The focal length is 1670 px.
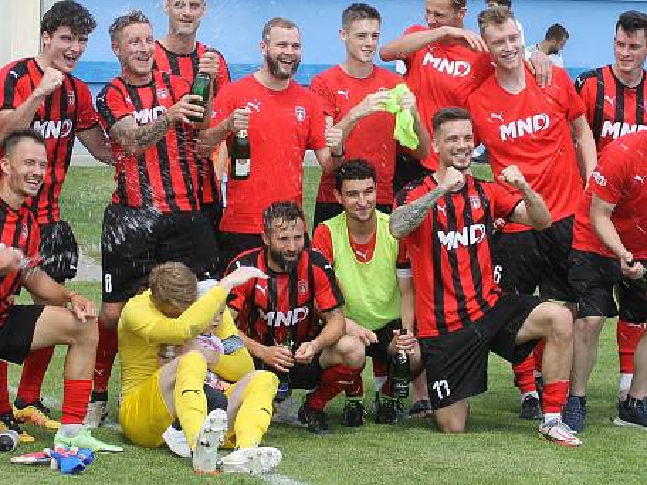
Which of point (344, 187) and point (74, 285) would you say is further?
point (74, 285)

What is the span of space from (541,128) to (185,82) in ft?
6.23

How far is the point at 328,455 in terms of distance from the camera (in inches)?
305

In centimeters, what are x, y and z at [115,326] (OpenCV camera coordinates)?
(-109, 44, 874)

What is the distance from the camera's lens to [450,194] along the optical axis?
840 cm

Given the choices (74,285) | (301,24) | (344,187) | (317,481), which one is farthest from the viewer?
(301,24)

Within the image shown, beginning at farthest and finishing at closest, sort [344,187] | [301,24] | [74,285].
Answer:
[301,24] → [74,285] → [344,187]

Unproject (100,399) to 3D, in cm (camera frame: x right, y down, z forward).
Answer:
(-115, 80, 857)

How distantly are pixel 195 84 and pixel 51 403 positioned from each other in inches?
79.6

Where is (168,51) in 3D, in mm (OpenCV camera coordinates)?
(-811, -996, 8705)

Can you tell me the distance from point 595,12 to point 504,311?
16.0 m

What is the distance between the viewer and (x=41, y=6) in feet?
69.9

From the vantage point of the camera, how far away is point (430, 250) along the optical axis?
8.40m

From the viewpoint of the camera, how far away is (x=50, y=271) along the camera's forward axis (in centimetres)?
853

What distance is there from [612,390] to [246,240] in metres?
2.50

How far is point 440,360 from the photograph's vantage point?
837cm

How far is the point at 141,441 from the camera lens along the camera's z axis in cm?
790

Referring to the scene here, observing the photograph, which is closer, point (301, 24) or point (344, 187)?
point (344, 187)

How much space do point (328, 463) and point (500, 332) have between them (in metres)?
1.37

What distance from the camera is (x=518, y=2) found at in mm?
23324

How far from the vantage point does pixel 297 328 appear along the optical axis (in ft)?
27.6

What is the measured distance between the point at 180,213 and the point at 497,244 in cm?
178
